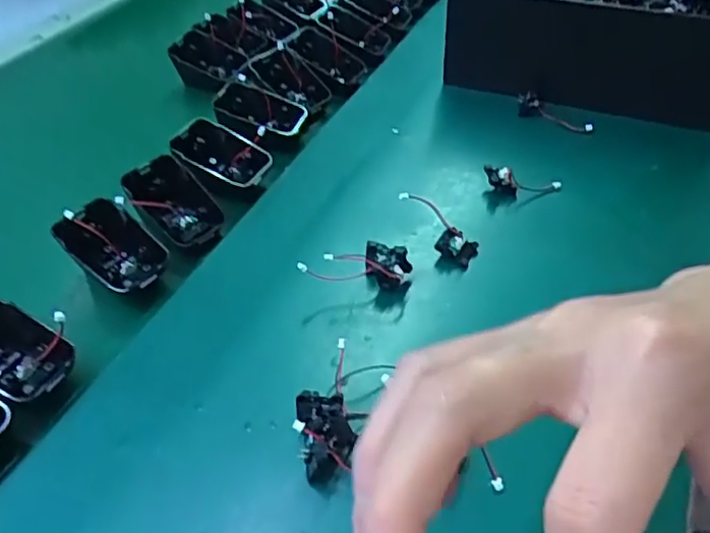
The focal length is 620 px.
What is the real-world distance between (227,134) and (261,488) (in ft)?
0.928

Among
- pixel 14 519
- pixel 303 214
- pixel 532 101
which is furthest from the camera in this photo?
pixel 532 101

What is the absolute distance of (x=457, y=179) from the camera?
459 mm

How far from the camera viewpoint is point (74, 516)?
30.1cm

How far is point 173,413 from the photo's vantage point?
1.095 ft

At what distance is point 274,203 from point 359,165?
70 mm

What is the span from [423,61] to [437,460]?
494 millimetres

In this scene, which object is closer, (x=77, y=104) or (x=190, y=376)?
(x=190, y=376)

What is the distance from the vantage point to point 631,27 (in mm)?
468

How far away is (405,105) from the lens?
535 millimetres

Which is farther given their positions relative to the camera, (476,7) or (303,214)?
(476,7)

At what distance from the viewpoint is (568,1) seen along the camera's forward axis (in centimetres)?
48.6

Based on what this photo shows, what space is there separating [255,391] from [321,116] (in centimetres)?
28.8

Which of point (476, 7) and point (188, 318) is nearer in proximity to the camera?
point (188, 318)

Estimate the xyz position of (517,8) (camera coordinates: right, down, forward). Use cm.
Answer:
(12.7, -20.2, 48.6)

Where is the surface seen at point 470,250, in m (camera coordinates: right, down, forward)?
(0.074, -0.010, 0.398)

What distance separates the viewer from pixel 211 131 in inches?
19.03

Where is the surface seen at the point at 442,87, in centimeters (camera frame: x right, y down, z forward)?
(7.8, -15.9, 55.3)

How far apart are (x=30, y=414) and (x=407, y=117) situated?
0.353 m

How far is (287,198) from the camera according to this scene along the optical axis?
18.01 inches

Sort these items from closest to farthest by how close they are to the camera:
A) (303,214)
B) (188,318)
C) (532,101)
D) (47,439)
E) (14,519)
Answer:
(14,519), (47,439), (188,318), (303,214), (532,101)

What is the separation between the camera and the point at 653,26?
466 mm

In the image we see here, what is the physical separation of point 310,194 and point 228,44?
10.48 inches
